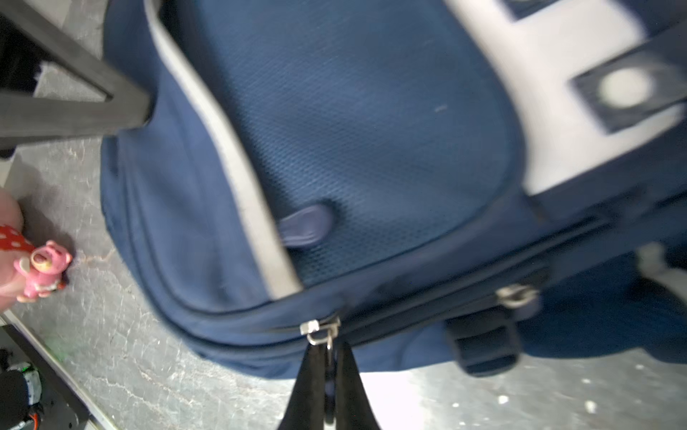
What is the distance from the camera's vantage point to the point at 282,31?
0.314 feet

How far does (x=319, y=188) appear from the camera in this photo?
82 mm

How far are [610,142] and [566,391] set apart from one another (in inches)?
6.79

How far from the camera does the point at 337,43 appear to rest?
9.0 cm

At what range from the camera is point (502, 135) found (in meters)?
0.080

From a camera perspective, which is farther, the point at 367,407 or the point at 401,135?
the point at 401,135

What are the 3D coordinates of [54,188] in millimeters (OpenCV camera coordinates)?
(-386, -34, 335)

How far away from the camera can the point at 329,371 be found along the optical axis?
0.076 metres

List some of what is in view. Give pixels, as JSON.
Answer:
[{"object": "pink plush toy", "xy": [40, 268]}]

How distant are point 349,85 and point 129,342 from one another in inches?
13.84

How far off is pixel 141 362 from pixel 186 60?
310 mm

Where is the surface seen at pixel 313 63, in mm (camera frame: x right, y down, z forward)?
(-7, -53, 90)

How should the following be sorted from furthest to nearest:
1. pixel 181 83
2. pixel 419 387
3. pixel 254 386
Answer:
pixel 254 386 > pixel 419 387 > pixel 181 83

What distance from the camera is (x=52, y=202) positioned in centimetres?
33.4

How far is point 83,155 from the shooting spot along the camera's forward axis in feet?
1.062

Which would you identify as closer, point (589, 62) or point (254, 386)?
point (589, 62)

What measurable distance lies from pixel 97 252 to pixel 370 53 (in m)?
0.387

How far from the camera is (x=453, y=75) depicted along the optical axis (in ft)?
0.277
